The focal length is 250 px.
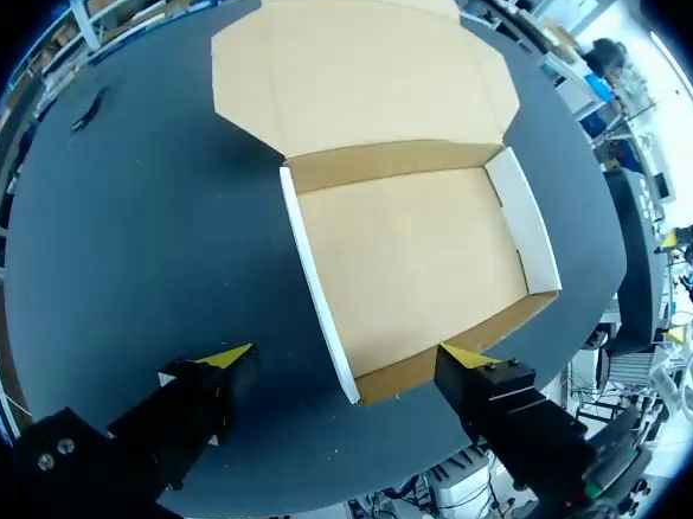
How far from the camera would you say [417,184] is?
19.4cm

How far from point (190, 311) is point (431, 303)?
17.7 centimetres

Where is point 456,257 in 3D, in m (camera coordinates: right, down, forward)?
(0.089, -0.002, 0.189)

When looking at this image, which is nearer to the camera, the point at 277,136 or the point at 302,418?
the point at 277,136

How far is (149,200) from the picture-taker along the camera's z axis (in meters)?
0.15

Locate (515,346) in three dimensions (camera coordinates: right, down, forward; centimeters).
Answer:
(16.2, 8.3, 18.8)

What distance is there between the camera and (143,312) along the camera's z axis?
0.14 meters

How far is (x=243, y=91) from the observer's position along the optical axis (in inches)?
4.48

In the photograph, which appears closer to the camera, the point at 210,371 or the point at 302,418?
the point at 210,371

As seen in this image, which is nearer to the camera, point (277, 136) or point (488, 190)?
point (277, 136)

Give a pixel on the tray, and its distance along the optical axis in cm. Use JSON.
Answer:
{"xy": [412, 266], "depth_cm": 18.1}

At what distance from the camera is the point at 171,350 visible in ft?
0.46

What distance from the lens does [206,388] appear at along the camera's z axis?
62 mm

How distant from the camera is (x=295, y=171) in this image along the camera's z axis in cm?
14.9

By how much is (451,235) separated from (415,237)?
0.115ft

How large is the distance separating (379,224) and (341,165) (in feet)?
0.17

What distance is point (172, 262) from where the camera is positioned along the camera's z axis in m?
0.15

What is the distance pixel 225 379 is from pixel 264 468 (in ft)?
0.44
